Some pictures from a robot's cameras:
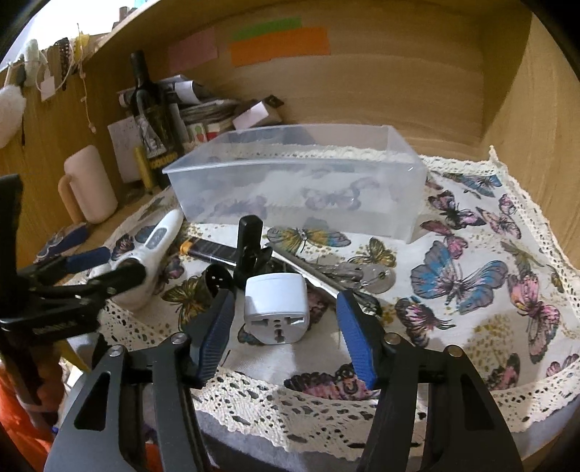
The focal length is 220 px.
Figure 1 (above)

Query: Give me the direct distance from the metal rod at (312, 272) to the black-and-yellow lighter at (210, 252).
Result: 95 millimeters.
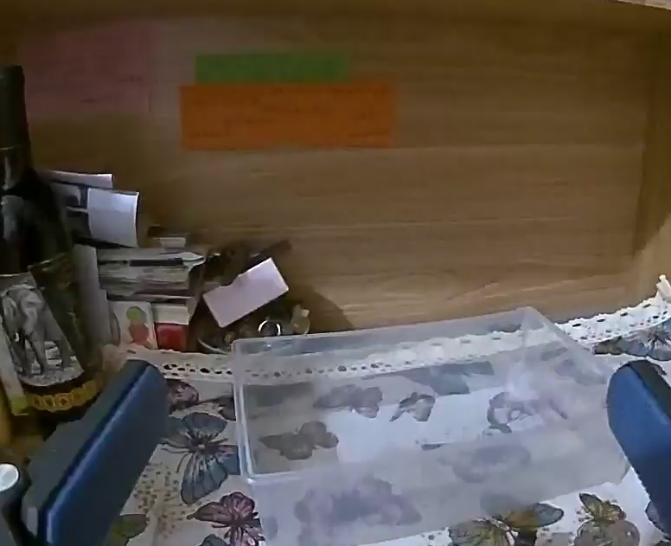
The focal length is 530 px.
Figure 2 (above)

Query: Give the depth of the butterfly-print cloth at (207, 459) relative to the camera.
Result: 369 millimeters.
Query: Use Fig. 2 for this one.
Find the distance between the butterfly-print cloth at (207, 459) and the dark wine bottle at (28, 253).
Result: 190 millimeters.
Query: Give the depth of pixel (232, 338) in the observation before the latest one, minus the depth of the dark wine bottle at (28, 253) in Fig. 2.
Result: -177 millimeters.
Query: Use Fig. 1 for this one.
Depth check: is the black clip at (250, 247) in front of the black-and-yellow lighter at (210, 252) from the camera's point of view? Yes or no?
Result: Yes.
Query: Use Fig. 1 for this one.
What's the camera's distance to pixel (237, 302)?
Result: 161 millimeters.
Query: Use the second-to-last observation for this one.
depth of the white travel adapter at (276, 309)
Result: 113 millimeters.
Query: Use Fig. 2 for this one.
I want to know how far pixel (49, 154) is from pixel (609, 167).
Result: 613 millimeters.
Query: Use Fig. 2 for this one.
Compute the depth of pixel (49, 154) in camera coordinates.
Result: 465 millimeters.
